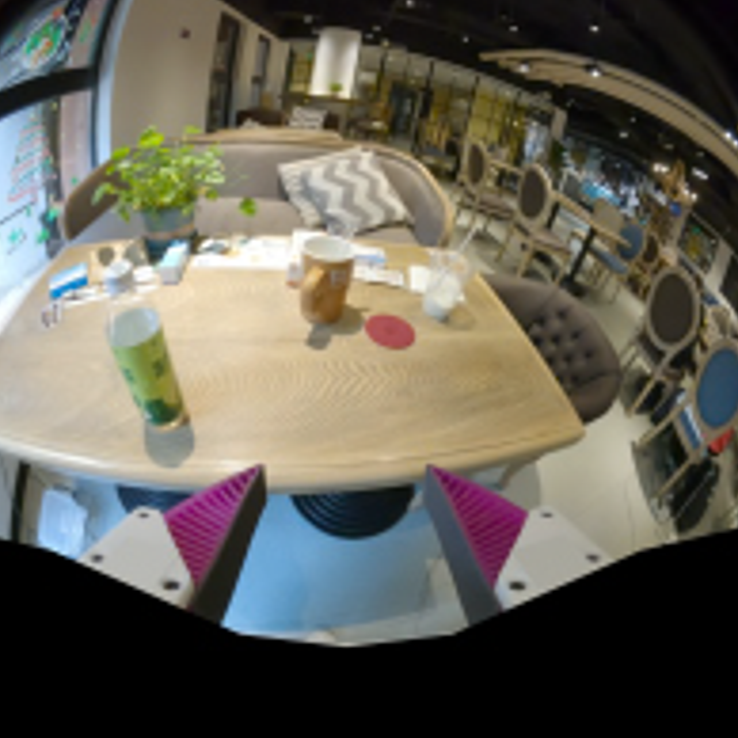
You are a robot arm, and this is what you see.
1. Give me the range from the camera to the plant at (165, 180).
The camera is 49.1cm from the plant at (165, 180).
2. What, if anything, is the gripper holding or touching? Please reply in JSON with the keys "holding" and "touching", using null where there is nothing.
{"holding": null, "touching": null}
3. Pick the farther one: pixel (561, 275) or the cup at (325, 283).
The more distant is pixel (561, 275).
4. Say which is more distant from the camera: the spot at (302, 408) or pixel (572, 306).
My answer is pixel (572, 306).
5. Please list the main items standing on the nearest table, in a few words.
Green-patterned bottle, brown mug, clear cup, potted plant.
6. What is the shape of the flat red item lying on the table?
The flat red item is round, like a disc.
